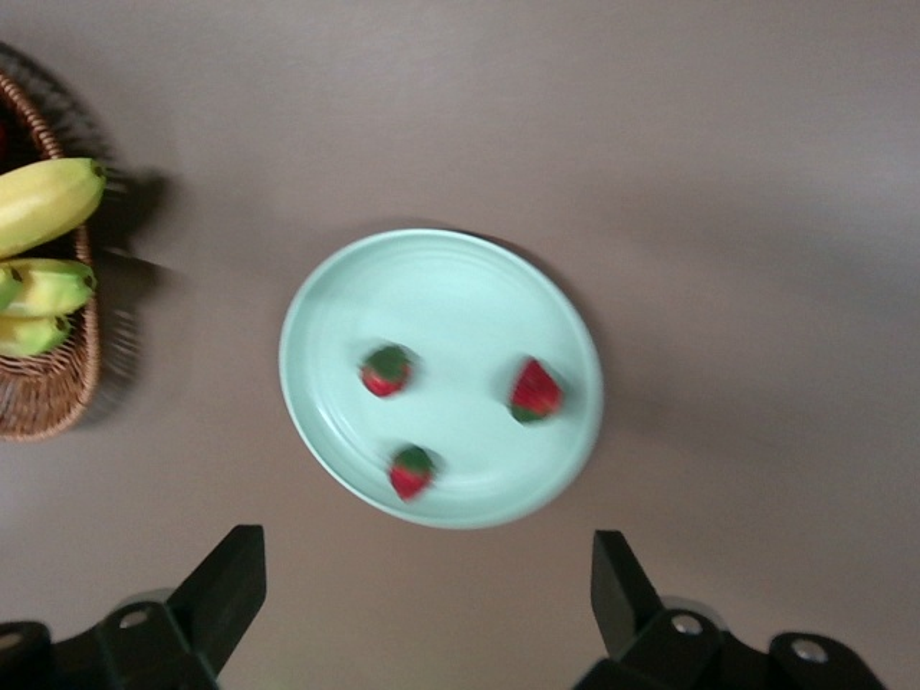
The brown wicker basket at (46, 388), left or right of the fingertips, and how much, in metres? 0.308 metres left
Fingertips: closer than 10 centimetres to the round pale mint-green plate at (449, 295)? no
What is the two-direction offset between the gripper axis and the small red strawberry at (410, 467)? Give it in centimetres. 2.6 centimetres left, 3.2 centimetres down
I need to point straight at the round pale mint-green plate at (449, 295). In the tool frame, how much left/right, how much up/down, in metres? 0.001 metres right, 0.080 metres up
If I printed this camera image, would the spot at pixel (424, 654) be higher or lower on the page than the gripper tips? lower
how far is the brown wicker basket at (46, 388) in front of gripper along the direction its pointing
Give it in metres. roughly 0.257 metres
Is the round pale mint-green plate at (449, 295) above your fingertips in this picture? yes
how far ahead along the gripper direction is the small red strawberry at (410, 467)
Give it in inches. roughly 7.9 inches
